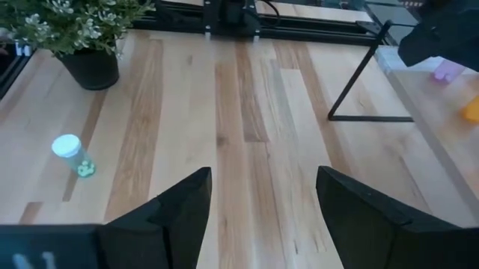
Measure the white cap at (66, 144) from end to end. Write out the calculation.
Real span ≈ 2.6 cm
Endpoints: (57, 154), (75, 136)
Apparent span = √((75 - 57)² + (154 - 136)²) = 25 px
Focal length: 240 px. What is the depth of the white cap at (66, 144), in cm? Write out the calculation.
Depth = focal length · real span / apparent span = 240 · 2.6 / 25 = 25.0 cm
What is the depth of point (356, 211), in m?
0.075
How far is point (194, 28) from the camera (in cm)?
51.8
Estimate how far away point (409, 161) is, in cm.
39.6
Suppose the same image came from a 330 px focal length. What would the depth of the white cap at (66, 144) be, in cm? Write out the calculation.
Depth = focal length · real span / apparent span = 330 · 2.6 / 25 = 34.3 cm
